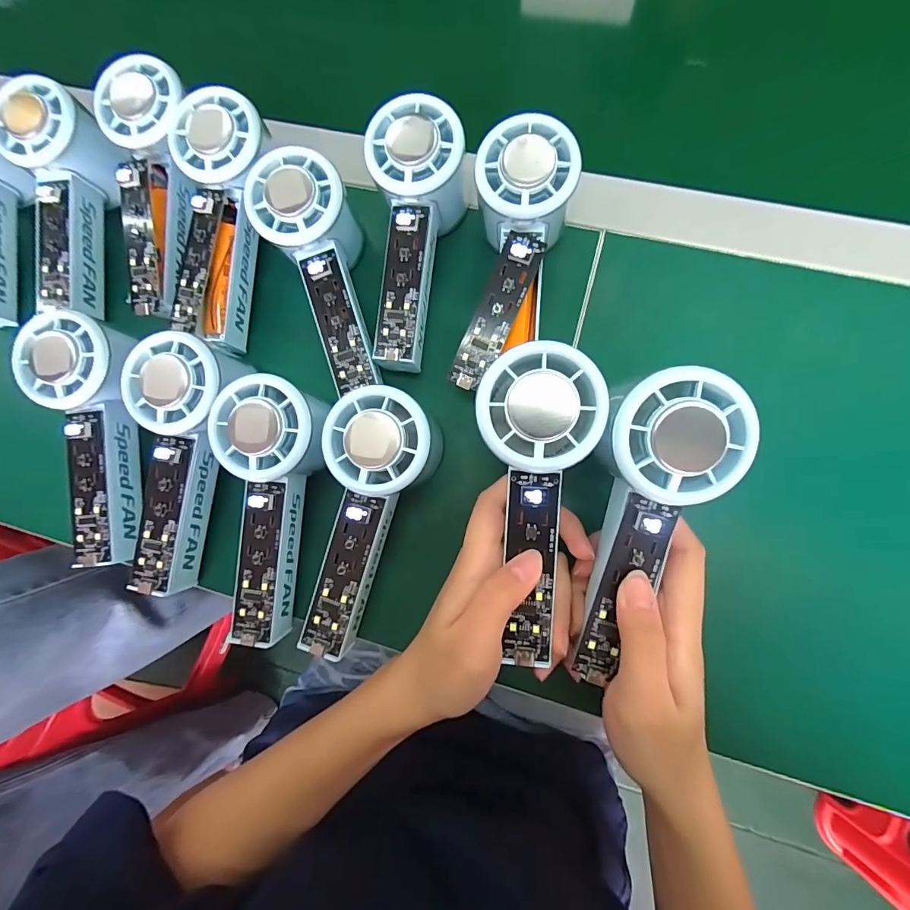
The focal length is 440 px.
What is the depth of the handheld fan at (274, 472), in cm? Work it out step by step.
Edges: (271, 374), (252, 647)
Real size: about 15.8 cm
Apparent size = sqrt((271 - 252)^2 + (647 - 374)^2) = 274 px
Distance = focal length * real size / apparent size = 440 * 15.8 / 274 = 25.4 cm
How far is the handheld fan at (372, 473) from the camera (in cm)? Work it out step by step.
Edges: (415, 400), (298, 648)
Real size: about 15.2 cm
Apparent size = sqrt((415 - 298)^2 + (648 - 400)^2) = 274 px
Distance = focal length * real size / apparent size = 440 * 15.2 / 274 = 24.4 cm
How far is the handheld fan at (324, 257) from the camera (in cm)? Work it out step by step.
Edges: (267, 152), (382, 381)
Real size: about 15.7 cm
Apparent size = sqrt((382 - 267)^2 + (381 - 152)^2) = 256 px
Distance = focal length * real size / apparent size = 440 * 15.7 / 256 = 27.0 cm
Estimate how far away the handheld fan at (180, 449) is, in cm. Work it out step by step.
Edges: (197, 335), (130, 591)
Real size: about 15.7 cm
Apparent size = sqrt((197 - 130)^2 + (591 - 335)^2) = 265 px
Distance = focal length * real size / apparent size = 440 * 15.7 / 265 = 26.1 cm
